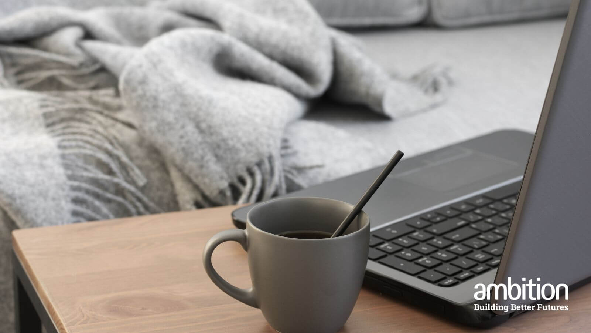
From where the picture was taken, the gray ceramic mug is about 659mm away.
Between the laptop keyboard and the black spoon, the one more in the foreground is the black spoon.
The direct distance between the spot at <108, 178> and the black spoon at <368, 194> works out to 553mm.
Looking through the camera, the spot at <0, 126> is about 1172mm away.
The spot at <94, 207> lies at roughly 1150mm from the camera.
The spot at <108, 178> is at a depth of 1153mm.
